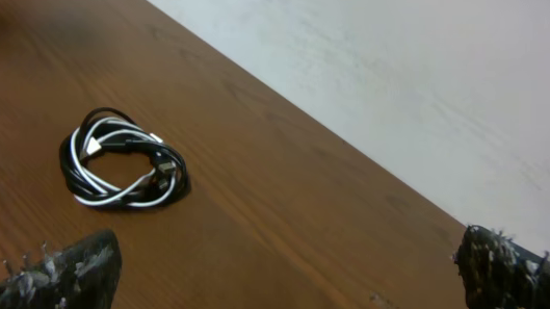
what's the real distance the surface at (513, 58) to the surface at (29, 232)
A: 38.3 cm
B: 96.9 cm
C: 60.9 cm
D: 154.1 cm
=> C: 60.9 cm
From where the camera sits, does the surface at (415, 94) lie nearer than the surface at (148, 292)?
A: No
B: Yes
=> A: No
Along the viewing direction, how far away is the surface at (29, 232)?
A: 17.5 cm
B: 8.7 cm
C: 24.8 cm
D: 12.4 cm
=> C: 24.8 cm
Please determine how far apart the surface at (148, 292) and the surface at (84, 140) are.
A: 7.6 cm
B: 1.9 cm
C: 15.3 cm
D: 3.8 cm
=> C: 15.3 cm
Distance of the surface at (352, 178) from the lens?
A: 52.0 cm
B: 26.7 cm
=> A: 52.0 cm
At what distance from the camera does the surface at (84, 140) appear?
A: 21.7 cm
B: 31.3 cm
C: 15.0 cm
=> B: 31.3 cm
